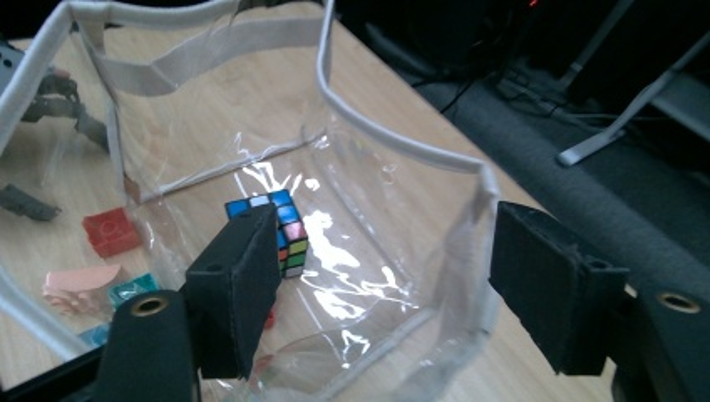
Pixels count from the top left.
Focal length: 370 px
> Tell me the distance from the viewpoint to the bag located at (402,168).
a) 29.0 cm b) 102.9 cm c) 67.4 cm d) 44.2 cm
d
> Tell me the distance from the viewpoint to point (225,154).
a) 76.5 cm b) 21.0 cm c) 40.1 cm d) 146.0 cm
c
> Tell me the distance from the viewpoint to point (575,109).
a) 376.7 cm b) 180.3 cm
b
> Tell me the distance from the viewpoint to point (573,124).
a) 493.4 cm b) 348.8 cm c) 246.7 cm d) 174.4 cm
d
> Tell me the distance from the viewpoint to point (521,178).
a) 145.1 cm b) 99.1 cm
a
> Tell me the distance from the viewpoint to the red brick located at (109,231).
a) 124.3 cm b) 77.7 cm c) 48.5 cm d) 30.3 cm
d
